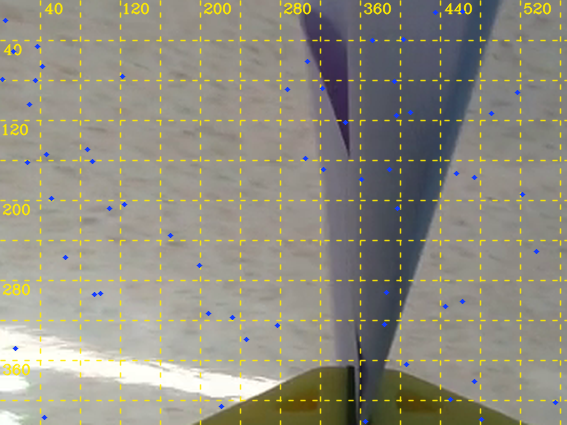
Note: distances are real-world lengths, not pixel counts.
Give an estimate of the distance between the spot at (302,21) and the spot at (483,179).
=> 0.093 m
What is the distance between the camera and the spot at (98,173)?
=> 0.252 m
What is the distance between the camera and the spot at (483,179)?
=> 0.258 m
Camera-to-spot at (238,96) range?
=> 0.246 m
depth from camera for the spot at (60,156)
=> 0.250 m
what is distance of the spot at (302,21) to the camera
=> 0.240 m
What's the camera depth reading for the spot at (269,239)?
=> 0.261 m
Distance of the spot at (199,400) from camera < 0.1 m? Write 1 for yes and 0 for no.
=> 0
